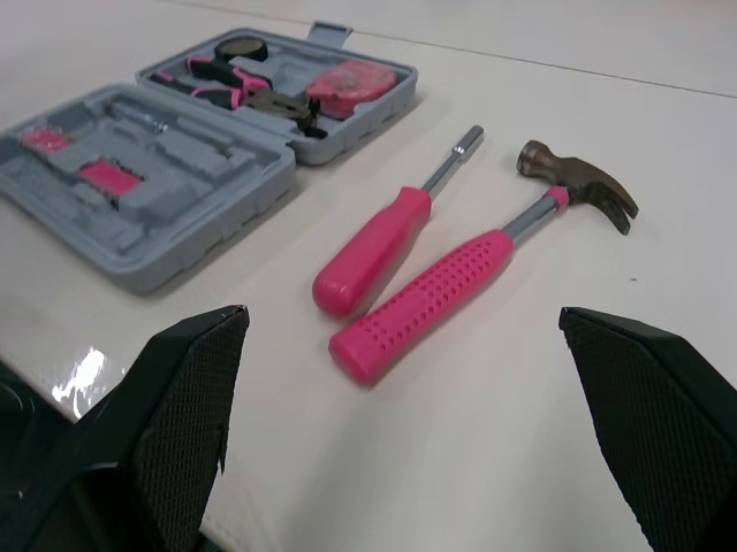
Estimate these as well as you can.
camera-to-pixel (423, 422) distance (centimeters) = 16.8
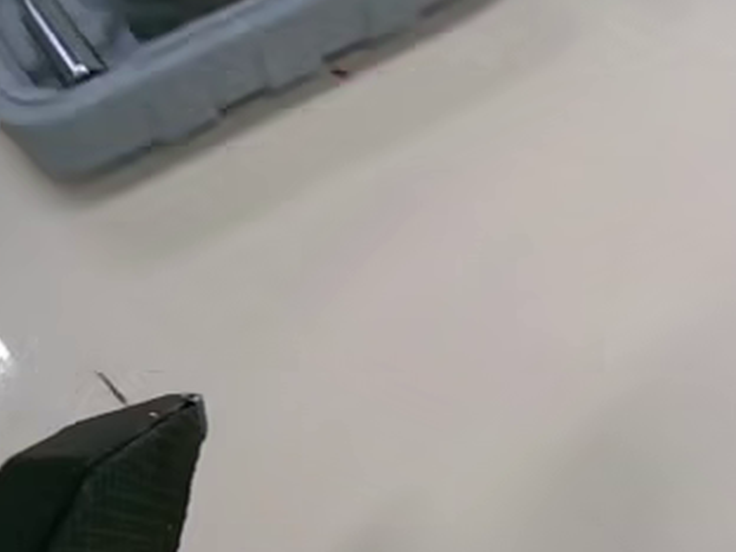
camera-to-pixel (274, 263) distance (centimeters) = 18.4
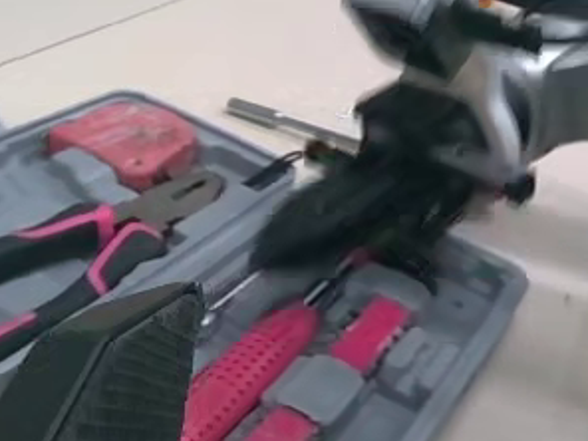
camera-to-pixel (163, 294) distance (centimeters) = 9.2
